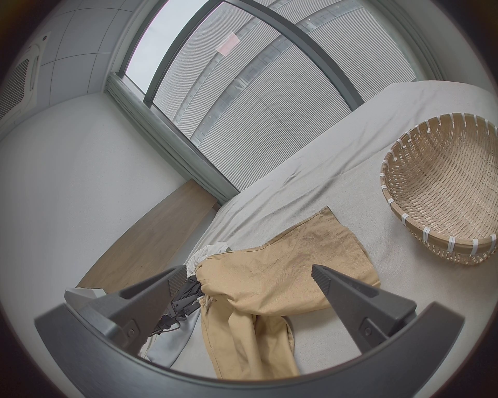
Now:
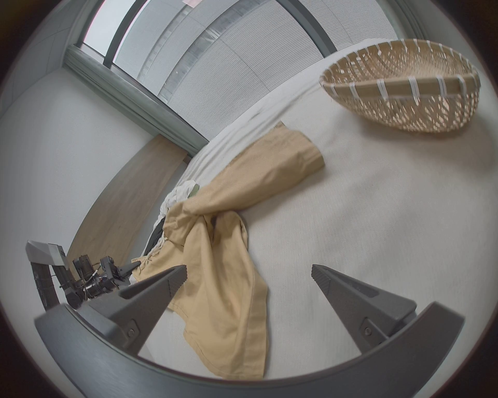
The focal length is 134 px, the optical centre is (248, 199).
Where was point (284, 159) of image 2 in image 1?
hidden
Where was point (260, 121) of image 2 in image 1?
[299, 191]
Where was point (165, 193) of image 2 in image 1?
[191, 241]
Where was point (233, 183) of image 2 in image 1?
[283, 289]
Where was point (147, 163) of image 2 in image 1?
[177, 207]
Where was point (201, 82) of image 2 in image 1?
[234, 135]
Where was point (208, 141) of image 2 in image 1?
[238, 191]
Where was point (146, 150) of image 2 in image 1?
[178, 194]
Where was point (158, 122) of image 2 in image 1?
[192, 168]
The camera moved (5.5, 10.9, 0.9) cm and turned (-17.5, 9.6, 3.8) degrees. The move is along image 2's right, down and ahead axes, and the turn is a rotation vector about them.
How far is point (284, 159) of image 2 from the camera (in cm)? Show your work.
Same point in image 1: hidden, so can't triangulate
Depth by eye ~ 17.6 cm
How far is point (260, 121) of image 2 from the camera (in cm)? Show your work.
Same point in image 1: (299, 191)
Lens distortion: too large to triangulate
Depth by eye ~ 46.5 cm
